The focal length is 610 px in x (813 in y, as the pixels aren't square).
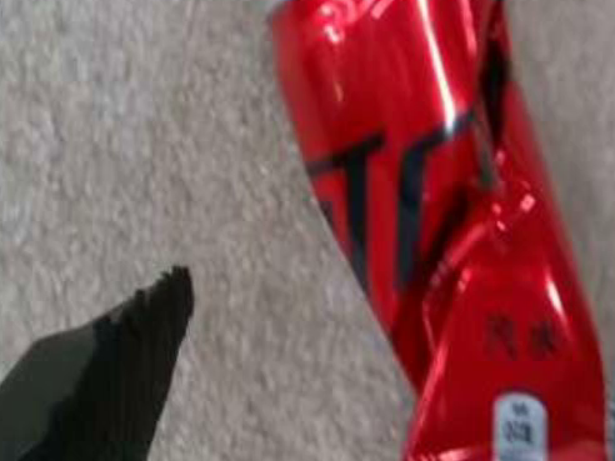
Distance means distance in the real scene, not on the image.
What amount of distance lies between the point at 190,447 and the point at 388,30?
0.335 feet

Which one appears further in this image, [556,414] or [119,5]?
[119,5]

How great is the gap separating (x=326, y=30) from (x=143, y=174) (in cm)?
6.9

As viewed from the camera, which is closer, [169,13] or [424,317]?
[424,317]

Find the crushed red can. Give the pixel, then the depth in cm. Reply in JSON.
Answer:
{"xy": [461, 329], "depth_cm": 13.4}

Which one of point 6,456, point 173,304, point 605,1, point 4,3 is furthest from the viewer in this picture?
point 4,3

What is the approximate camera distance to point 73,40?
17.8 cm

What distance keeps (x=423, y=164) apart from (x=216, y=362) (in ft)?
0.25

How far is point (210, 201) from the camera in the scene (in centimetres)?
17.4

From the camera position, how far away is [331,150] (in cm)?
13.9

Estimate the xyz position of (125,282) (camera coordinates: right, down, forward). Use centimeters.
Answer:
(-4.9, 1.1, 17.7)

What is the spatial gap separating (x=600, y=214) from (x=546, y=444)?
2.16 inches

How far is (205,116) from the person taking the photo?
174 millimetres

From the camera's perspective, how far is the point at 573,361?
130 millimetres

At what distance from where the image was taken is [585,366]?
13.1 cm

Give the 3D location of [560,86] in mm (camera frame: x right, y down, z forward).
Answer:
(68, -29, 157)

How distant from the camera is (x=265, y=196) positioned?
0.565 feet

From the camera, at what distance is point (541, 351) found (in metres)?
0.13
